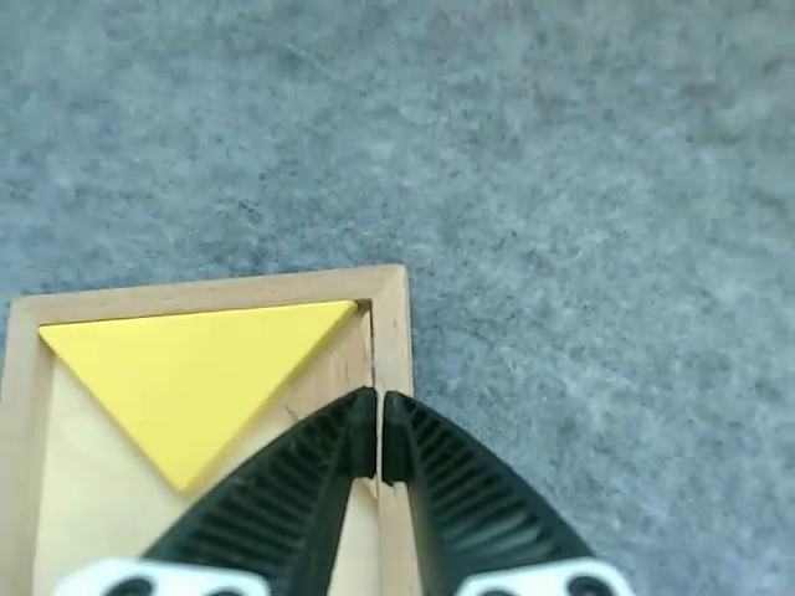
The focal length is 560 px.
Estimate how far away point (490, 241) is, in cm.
16.1
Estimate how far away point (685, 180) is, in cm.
15.7
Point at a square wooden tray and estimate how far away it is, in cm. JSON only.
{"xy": [83, 499], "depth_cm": 16.0}
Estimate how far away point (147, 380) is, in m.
0.16
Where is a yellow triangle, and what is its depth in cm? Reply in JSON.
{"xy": [183, 381], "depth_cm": 15.5}
